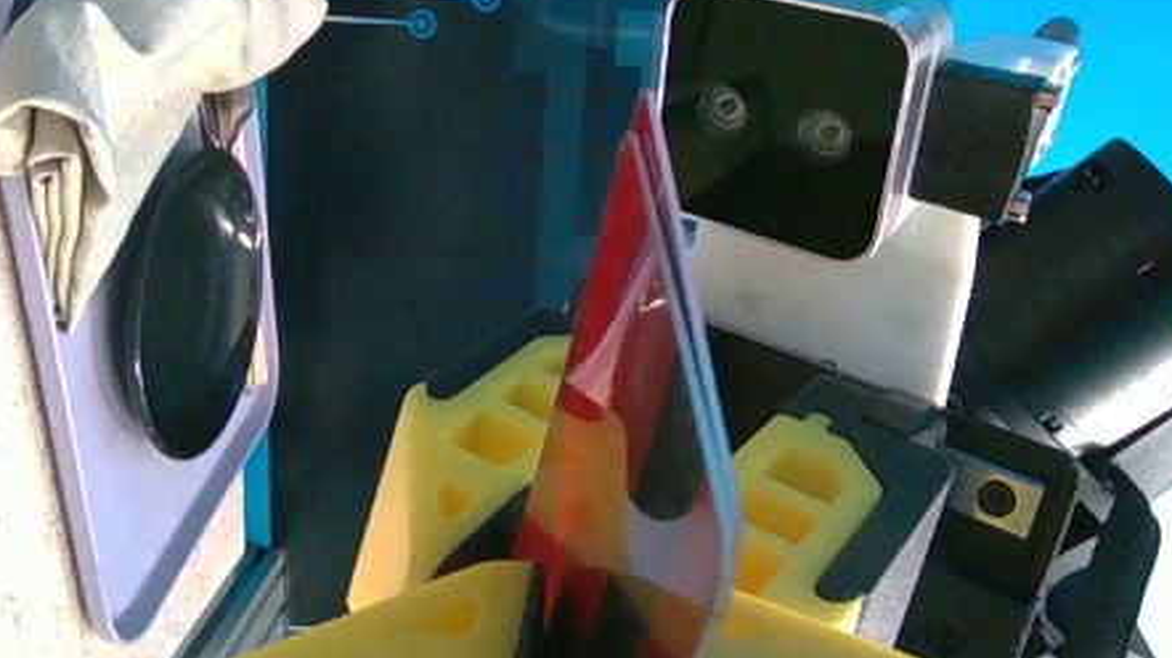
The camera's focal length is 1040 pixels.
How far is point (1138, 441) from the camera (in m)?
0.23
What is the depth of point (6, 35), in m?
0.33
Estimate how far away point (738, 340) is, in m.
0.19
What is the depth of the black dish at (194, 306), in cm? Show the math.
True span ~ 14.4 cm
Edges: (190, 155), (190, 457)
Span in the image = 457 - 155 = 302 px
Depth = focal length * true span / span in the image = 1040 * 14.4 / 302 = 49.6 cm
